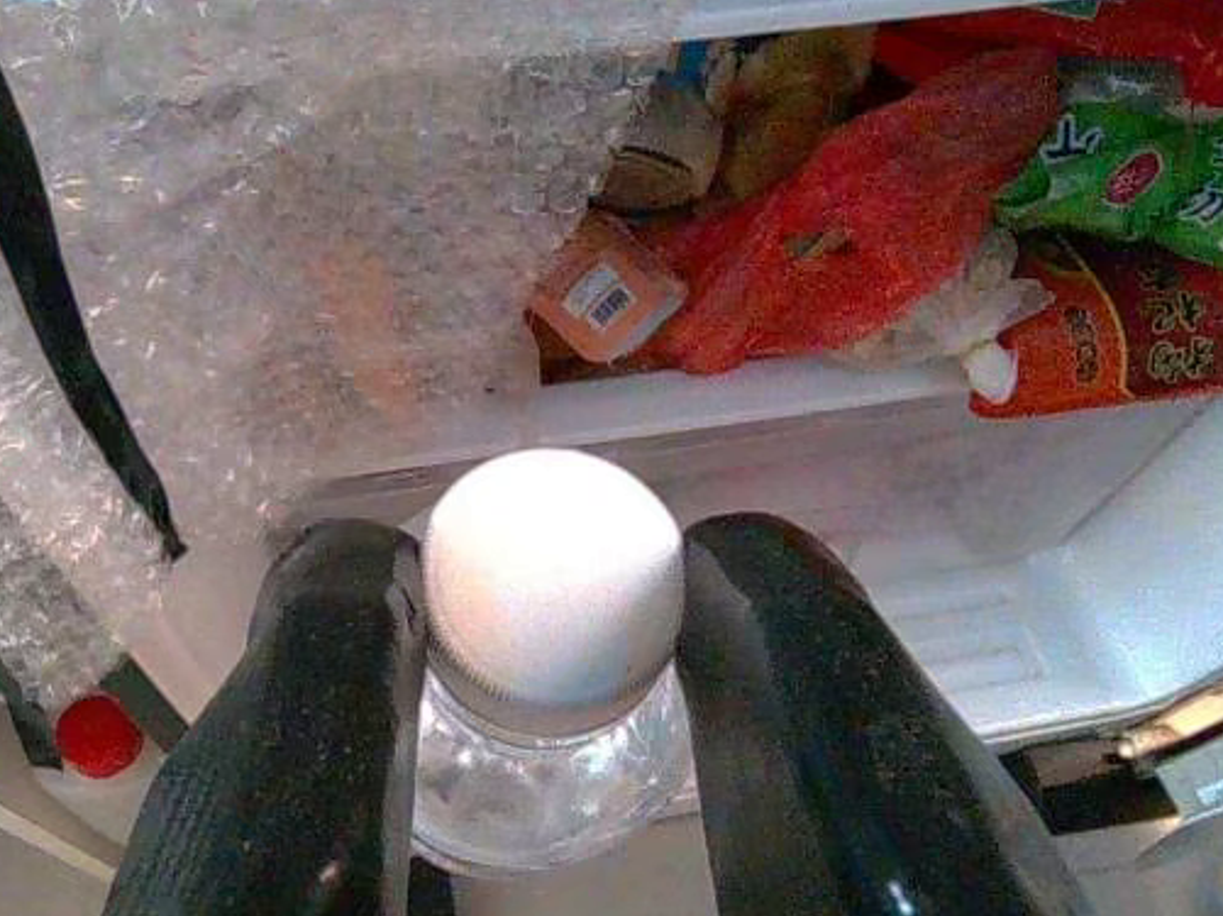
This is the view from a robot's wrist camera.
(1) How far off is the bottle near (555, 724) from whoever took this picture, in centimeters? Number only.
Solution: 9.4
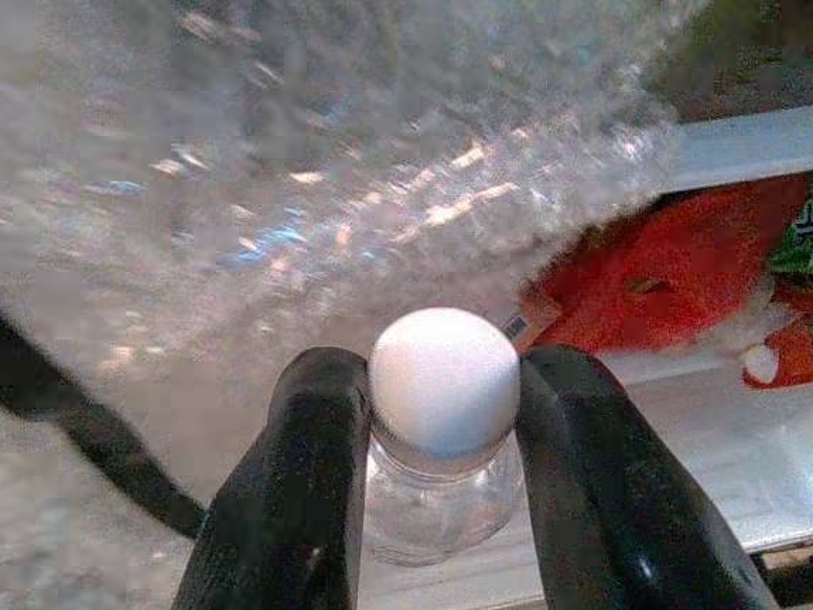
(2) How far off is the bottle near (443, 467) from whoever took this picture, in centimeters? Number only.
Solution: 9.3
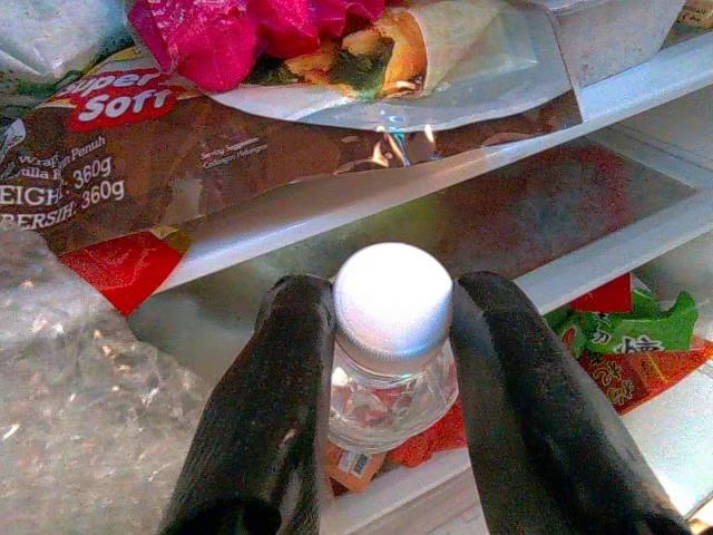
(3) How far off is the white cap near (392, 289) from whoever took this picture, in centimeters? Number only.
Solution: 9.6
